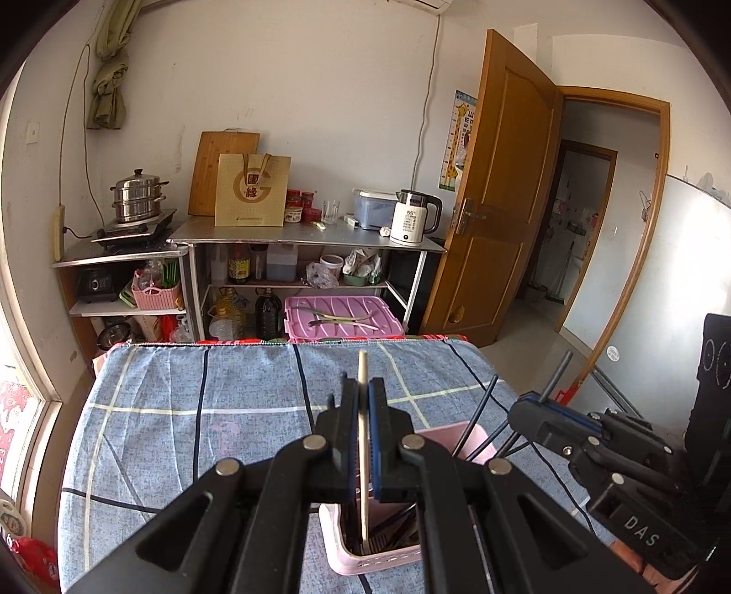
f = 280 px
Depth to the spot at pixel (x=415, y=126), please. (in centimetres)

Estimated at 131.9 cm.

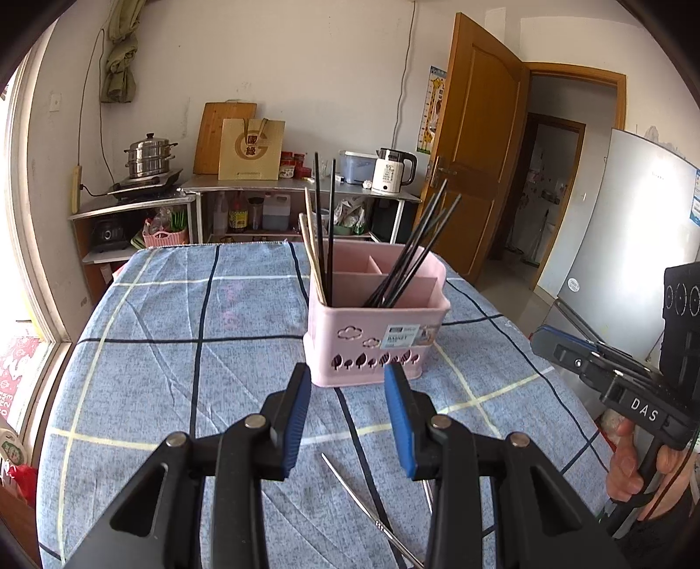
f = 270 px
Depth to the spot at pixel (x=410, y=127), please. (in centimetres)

Estimated at 149.0 cm.

